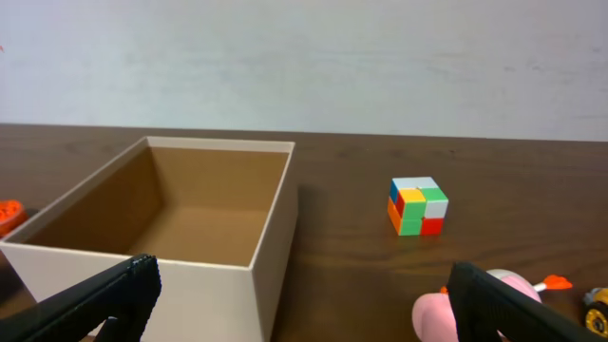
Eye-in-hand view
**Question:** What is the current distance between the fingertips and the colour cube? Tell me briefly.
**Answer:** 10.7 in, roughly.

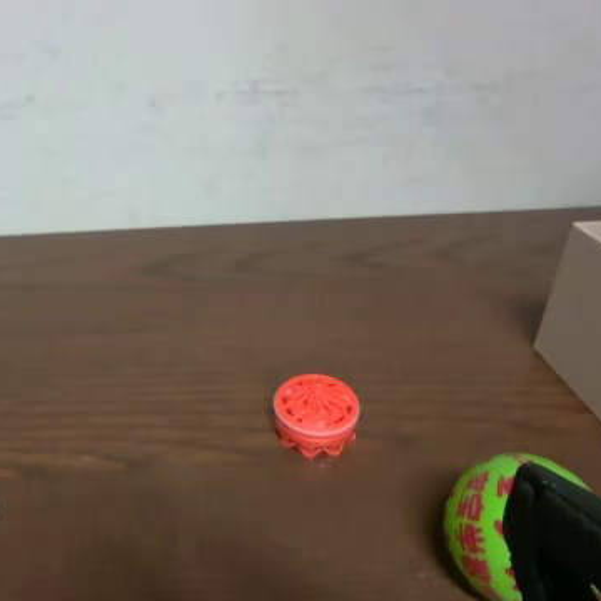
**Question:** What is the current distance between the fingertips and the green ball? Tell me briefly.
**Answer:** 7.1 in, roughly.

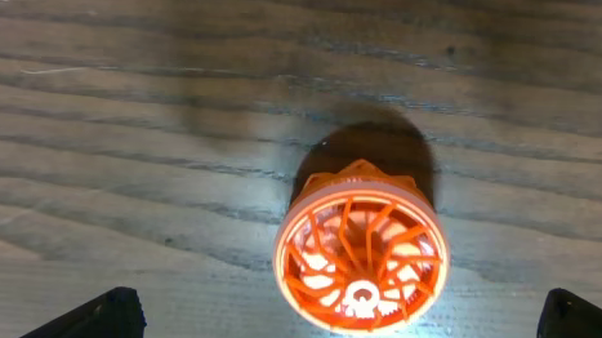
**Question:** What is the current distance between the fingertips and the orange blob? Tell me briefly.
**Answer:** 1.0 in, roughly.

